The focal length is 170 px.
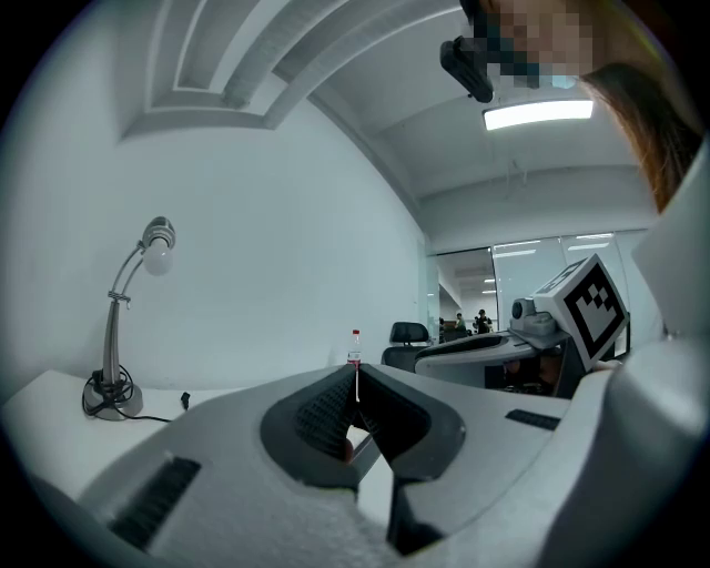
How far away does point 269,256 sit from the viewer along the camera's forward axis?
0.599 meters

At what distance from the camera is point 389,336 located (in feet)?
4.244

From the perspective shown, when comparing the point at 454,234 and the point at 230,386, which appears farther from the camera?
the point at 454,234

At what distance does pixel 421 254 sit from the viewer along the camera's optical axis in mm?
2152

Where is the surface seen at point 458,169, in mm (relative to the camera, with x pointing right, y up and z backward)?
(1618, 1798, -2101)

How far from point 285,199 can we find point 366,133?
1747 millimetres

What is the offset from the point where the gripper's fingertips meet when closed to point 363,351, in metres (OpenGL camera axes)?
(0.037, -0.375, -0.895)

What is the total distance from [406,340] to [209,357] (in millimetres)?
1315

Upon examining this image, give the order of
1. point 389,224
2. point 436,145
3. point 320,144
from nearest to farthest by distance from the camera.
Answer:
point 320,144, point 389,224, point 436,145

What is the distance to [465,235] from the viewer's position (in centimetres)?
231.8

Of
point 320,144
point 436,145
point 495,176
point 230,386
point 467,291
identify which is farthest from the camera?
point 467,291

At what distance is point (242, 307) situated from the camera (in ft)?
1.663

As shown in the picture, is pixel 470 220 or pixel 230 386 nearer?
pixel 230 386

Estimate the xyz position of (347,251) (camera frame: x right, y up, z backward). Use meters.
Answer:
(-0.049, 0.187, -0.973)

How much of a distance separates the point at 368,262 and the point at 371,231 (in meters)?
0.247

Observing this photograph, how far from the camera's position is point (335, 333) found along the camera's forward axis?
33.02 inches

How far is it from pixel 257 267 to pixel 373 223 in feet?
3.044

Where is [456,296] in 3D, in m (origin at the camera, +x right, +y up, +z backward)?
(3.010, -0.416, -4.583)

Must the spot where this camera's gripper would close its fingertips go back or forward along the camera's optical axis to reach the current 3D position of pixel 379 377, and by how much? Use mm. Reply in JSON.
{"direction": "back", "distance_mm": 27}

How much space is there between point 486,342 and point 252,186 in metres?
0.812

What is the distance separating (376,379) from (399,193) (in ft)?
8.345

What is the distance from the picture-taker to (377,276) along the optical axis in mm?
1209

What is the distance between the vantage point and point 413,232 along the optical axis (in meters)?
1.984

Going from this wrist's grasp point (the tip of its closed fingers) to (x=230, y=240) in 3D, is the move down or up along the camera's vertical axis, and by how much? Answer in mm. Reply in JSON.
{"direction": "up", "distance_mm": 200}

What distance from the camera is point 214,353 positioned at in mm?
415

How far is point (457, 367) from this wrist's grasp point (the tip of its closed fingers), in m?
0.073

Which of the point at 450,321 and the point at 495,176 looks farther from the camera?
the point at 450,321
